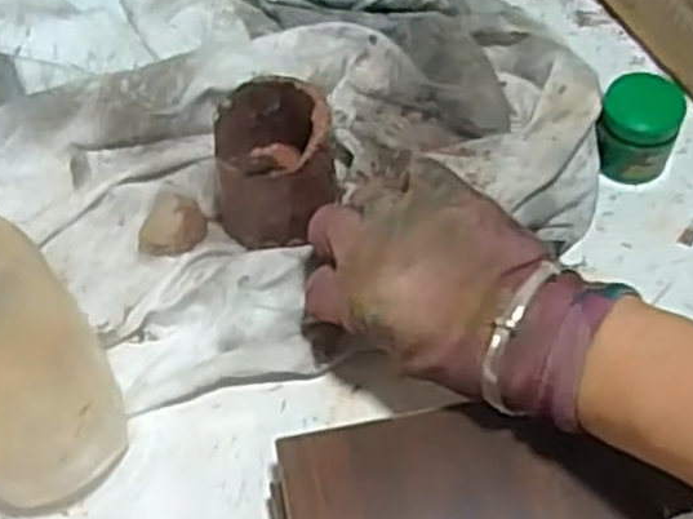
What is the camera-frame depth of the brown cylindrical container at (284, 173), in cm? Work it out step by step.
Edges: (276, 76), (276, 247)
True size across the line of sight ≈ 8.5 cm
Size in the image = 247 - 76 = 171 px
Focal length ≈ 970 px
Distance from the camera = focal length × true size / size in the image = 970 × 8.5 / 171 = 48.2 cm
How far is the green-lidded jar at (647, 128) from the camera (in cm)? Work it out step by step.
Edges: (640, 72), (640, 185)
True size across the line of sight ≈ 5.9 cm
Size in the image = 185 - 72 = 113 px
Distance from the camera = focal length × true size / size in the image = 970 × 5.9 / 113 = 50.6 cm
